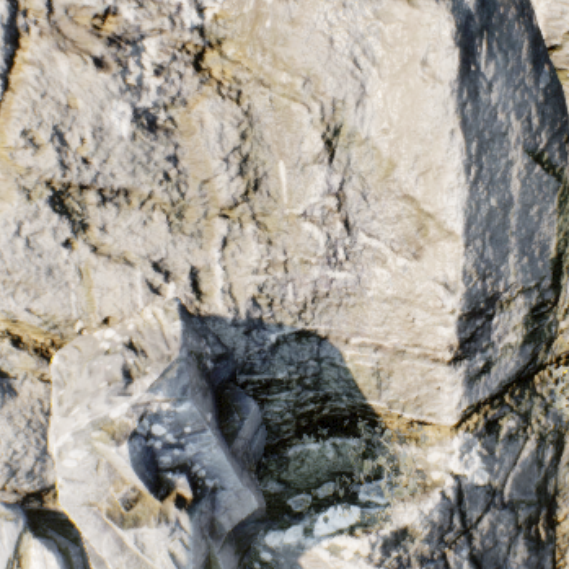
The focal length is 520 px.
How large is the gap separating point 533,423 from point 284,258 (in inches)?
175

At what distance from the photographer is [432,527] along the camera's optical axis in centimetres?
765

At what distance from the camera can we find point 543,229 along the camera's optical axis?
6203 millimetres

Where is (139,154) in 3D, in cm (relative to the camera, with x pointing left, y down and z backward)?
(170, -159, -628)

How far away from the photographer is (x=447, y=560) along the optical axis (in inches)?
319

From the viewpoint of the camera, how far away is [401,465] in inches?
297

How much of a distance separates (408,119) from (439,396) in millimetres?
3629

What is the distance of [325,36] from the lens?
526 cm

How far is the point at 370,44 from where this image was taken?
514cm

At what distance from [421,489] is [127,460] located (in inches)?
158

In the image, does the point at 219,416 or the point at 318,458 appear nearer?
the point at 219,416

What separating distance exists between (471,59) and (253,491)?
5.89 metres

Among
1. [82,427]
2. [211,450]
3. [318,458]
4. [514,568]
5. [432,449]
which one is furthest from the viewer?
[514,568]

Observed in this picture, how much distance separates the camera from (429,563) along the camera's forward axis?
804 cm

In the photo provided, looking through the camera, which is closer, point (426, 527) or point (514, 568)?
point (426, 527)

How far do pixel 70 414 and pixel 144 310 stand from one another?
1432 mm

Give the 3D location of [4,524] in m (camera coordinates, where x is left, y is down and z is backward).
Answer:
(3.96, 3.36, -8.43)

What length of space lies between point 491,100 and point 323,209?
7.41 ft

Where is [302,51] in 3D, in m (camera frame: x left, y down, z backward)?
(-0.21, -2.55, -5.42)

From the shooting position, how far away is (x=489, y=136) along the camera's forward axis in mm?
5337

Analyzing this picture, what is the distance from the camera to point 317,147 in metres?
5.87

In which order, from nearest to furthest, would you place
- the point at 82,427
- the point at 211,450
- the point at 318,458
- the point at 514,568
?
1. the point at 82,427
2. the point at 211,450
3. the point at 318,458
4. the point at 514,568

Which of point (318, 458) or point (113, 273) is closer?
point (113, 273)
